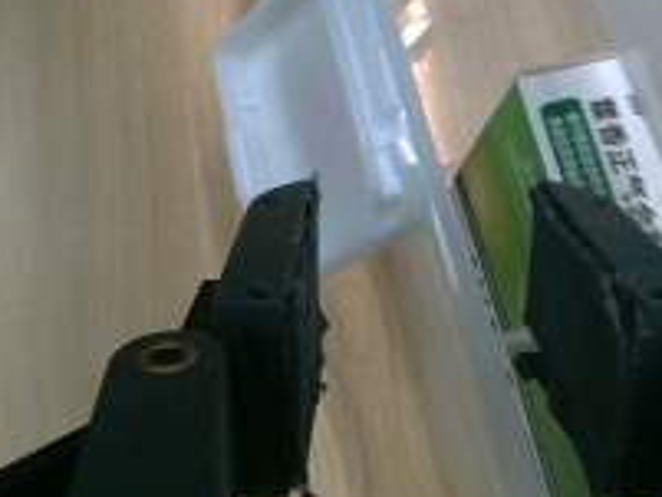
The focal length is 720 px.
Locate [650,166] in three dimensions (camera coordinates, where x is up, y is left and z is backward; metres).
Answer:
(0.017, -0.067, -0.145)

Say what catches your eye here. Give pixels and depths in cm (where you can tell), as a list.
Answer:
- green carton [601, 185]
- white latch [317, 97]: 17.8 cm

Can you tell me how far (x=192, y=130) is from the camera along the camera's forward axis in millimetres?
248

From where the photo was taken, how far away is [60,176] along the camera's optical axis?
24.3cm

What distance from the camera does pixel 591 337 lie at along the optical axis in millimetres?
81

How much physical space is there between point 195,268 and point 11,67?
10.0 centimetres

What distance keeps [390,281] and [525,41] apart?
0.11m

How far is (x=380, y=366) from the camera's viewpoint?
22.8cm

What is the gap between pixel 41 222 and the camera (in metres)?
0.24

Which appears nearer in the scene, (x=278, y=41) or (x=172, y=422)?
(x=172, y=422)

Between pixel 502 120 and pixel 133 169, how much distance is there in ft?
0.44

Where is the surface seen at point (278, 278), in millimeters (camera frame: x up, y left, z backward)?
(-3, 6, -79)

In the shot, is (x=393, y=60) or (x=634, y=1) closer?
(x=393, y=60)

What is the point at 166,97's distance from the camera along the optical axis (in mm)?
251

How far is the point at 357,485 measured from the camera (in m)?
0.22

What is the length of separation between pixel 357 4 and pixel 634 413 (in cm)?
10.9

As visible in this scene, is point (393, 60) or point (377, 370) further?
point (377, 370)

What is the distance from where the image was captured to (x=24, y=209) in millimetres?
239
